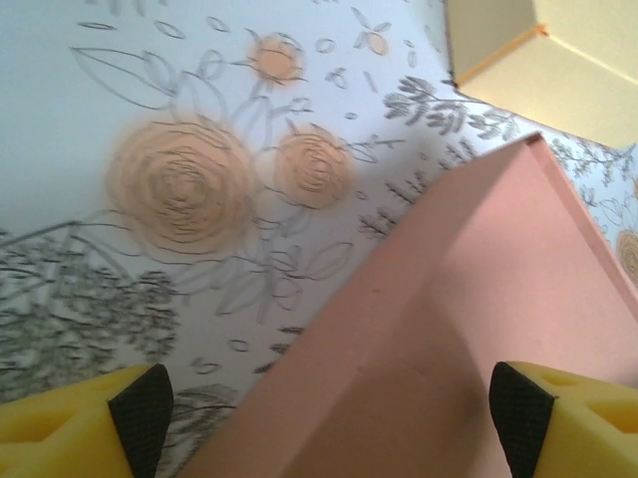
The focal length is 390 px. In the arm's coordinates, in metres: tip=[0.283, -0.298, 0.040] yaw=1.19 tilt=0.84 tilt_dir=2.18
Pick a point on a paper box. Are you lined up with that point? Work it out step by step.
Paper box: at (496, 269)
Where the gripper would land if lowered vertically: (329, 381)
Gap right in the picture ≈ 0.048 m
Gap up in the picture ≈ 0.028 m
Picture right, in the arm's axes = (cos(yaw), sin(yaw)) = (cos(1.19), sin(1.19)) = (0.372, 0.928)
Picture up, in the arm's axes = (-sin(yaw), cos(yaw)) = (-0.928, 0.372)
Move = gap right × picture right + gap up × picture up = 0.048 × (0.372, 0.928) + 0.028 × (-0.928, 0.372) = (-0.008, 0.055) m
New position = tip + move = (0.283, -0.298) + (-0.008, 0.055) = (0.275, -0.243) m
Length of the move = √((-0.008)² + 0.055²) = 0.056 m
Lined up (within 0.02 m)? 0.056 ≥ 0.02, so no
